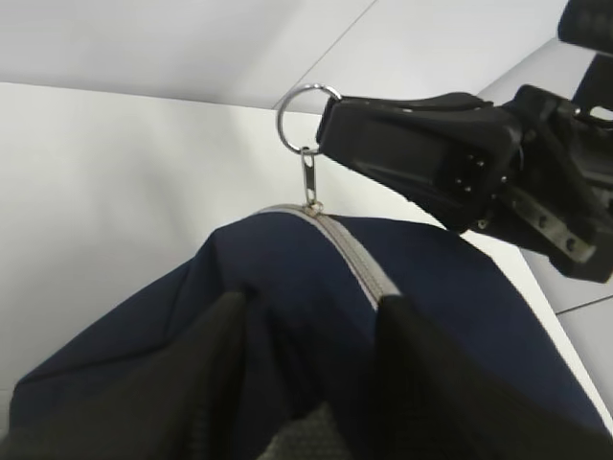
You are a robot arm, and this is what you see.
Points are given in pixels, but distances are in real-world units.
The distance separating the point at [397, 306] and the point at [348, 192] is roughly 42.6 centimetres.
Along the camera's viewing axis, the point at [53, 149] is 33.3 centimetres out.
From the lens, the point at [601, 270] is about 14.6 centimetres away.
